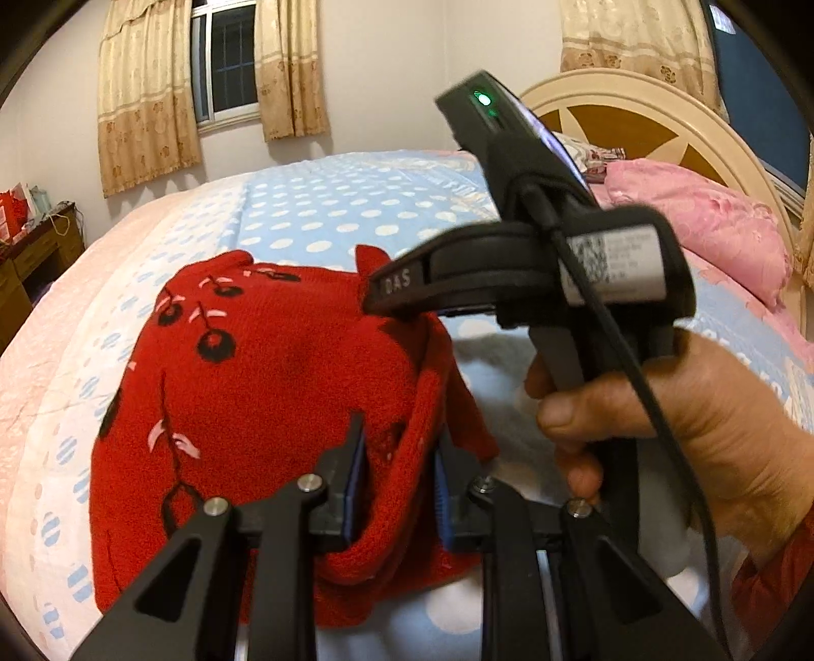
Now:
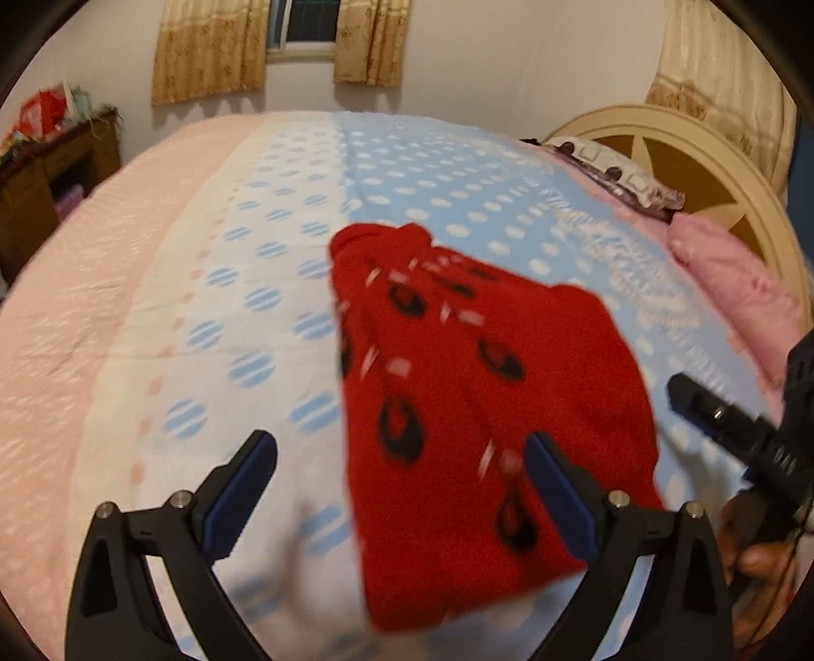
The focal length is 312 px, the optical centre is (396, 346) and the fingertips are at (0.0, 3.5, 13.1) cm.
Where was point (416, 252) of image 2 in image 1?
[215, 273]
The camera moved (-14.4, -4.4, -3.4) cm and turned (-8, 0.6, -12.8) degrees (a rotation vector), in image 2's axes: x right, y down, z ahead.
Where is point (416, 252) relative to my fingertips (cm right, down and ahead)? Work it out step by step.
In image 1: (215, 273)
Lens distortion: too large to triangulate
Depth ≈ 24.5 cm
Right of the camera ≈ 1.6 cm
Down from the camera ≈ -7.6 cm
From the fingertips = (right, down, depth) - fingertips = (1.6, -7.6, 24.5) - (0.0, 3.5, 13.1) = (1.6, -11.1, 11.4) cm
Would the fingertips close on that exact spot? no
